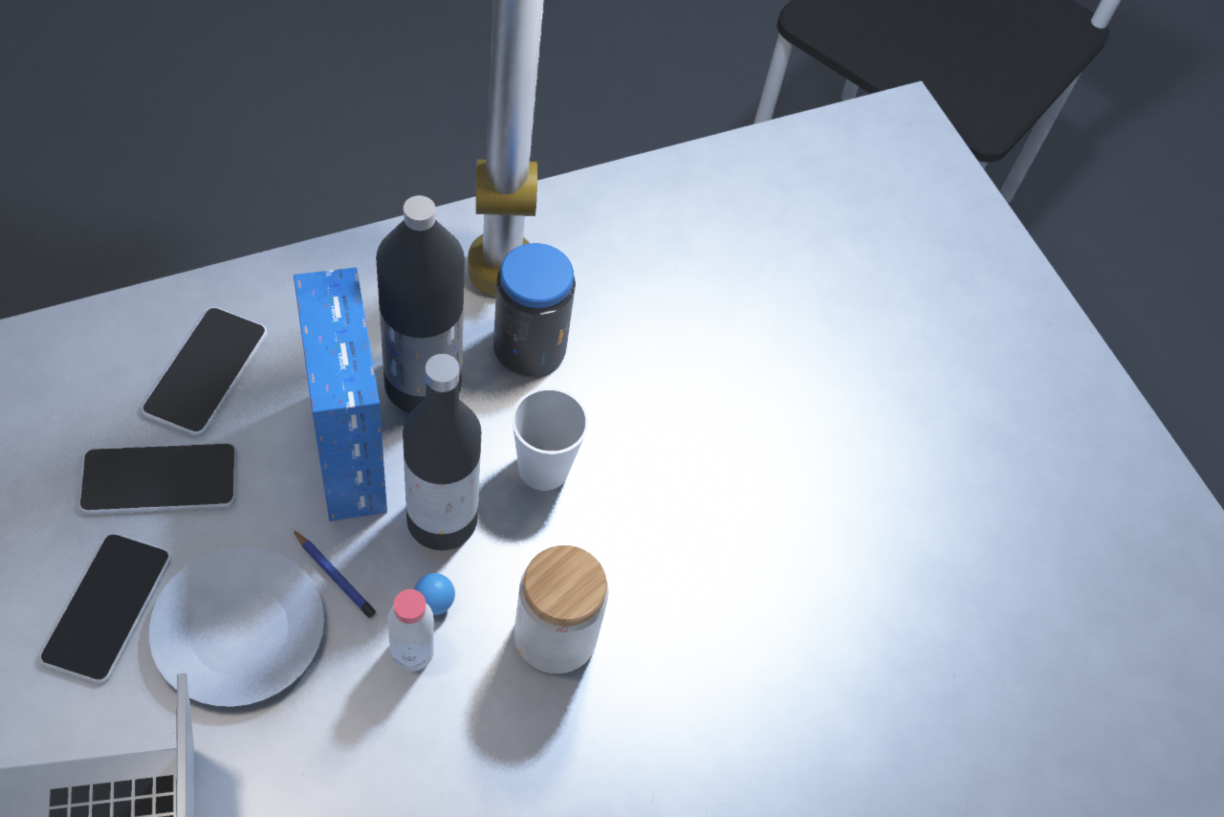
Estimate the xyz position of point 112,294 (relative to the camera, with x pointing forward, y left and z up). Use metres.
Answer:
(1.586, 0.578, 0.132)

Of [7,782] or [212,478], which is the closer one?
[7,782]

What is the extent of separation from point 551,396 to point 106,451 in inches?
18.95

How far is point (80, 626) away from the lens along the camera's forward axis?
1.37 m

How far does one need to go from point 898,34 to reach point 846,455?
972 mm

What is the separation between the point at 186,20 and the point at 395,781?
75.03 inches

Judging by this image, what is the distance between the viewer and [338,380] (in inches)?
50.94

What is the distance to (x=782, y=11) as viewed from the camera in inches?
88.86

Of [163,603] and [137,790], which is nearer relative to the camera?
[137,790]

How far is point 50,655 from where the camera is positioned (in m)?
1.35

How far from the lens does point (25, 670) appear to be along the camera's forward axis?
1.35 m

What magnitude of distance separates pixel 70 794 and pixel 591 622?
51.2cm

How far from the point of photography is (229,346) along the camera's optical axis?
5.107 feet

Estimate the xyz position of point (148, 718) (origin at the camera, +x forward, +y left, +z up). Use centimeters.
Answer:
(133.8, 45.2, -30.3)

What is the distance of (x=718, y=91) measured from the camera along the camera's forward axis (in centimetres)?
278.2

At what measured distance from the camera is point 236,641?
1384 mm

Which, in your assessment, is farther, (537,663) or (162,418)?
(162,418)
